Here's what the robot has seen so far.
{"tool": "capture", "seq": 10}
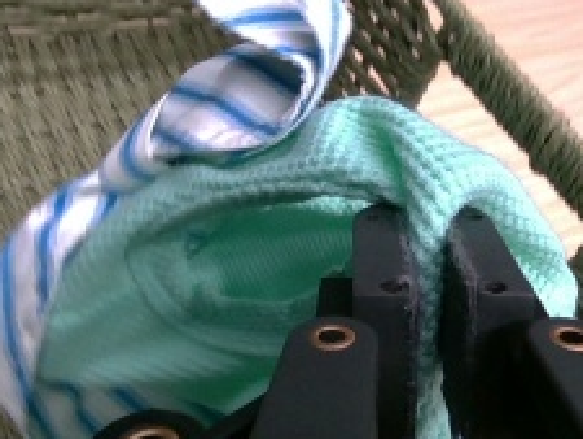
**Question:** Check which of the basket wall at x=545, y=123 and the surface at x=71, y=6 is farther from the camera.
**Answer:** The surface at x=71, y=6 is the more distant one.

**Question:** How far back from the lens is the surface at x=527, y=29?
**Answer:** The depth is 42.3 cm.

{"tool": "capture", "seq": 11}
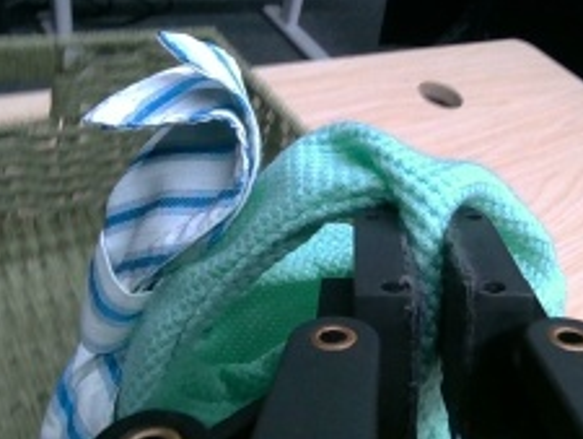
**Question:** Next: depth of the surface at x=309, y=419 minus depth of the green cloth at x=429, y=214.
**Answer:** Something like -3.8 cm.

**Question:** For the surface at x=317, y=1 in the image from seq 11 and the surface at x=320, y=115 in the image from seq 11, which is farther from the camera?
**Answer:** The more distant is the surface at x=317, y=1 in the image from seq 11.

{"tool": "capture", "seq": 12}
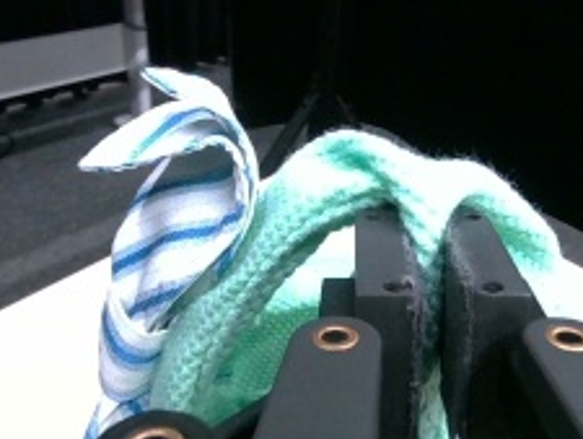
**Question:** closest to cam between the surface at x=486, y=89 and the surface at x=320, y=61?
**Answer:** The surface at x=486, y=89 is nearer.

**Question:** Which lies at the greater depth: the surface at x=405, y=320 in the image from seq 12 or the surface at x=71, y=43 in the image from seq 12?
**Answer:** The surface at x=71, y=43 in the image from seq 12 sits farther back.

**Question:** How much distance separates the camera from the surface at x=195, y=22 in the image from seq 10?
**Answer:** Roughly 32.1 cm.

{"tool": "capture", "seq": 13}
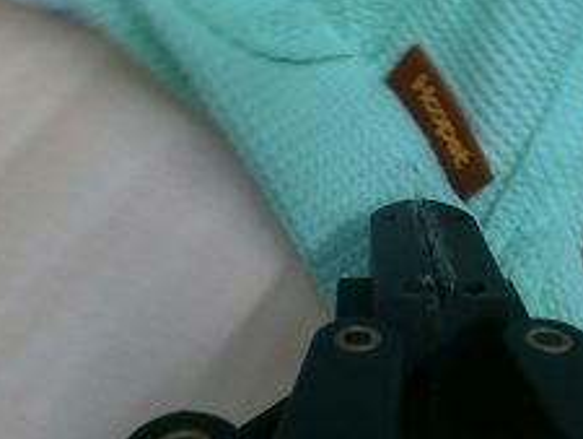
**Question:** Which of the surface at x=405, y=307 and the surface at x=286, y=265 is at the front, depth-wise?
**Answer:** Should be the surface at x=405, y=307.

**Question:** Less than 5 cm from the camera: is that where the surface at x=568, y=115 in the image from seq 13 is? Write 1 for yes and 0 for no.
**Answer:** 0

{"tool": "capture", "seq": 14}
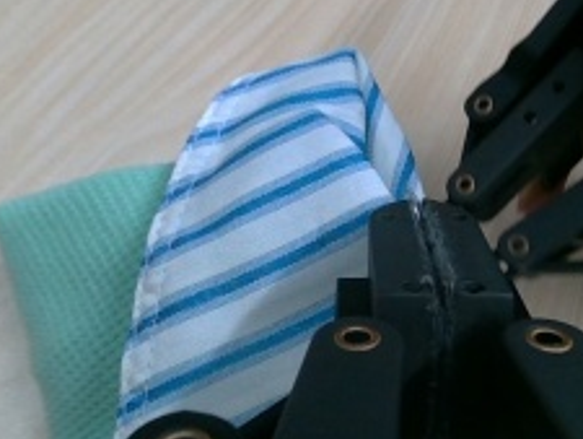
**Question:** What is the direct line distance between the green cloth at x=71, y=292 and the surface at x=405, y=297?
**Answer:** Roughly 11.8 cm in a straight line.

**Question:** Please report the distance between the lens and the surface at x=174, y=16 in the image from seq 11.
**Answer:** 194.4 cm or so.

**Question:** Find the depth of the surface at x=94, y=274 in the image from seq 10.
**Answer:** The surface at x=94, y=274 in the image from seq 10 sits about 12.0 cm away.

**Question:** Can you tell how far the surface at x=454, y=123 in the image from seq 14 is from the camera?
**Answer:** I'd say 25.1 cm.

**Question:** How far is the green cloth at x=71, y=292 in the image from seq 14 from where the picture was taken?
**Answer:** Looks like 16.6 cm.

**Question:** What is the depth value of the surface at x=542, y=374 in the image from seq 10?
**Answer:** The surface at x=542, y=374 in the image from seq 10 sits about 6.2 cm away.

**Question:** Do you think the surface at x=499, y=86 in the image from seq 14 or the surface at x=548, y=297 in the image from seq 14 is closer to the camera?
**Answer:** It looks like the surface at x=499, y=86 in the image from seq 14 is nearer.

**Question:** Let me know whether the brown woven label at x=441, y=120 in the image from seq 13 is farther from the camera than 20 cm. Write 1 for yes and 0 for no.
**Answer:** 0

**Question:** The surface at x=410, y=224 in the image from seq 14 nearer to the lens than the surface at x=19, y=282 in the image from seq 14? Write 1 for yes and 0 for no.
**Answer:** 1

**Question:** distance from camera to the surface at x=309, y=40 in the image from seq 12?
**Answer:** Somewhere near 169.2 cm.

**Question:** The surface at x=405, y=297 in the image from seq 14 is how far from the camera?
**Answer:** It's 7.6 cm away.

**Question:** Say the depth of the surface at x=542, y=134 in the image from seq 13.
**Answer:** Around 9.4 cm.

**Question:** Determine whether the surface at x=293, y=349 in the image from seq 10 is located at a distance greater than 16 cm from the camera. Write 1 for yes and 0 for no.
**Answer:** 0

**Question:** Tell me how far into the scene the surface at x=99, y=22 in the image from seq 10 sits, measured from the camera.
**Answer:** The surface at x=99, y=22 in the image from seq 10 sits about 29.8 cm away.

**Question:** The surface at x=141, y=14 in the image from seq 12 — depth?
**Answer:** Around 182.6 cm.

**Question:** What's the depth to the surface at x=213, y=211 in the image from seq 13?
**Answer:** 11.8 cm.

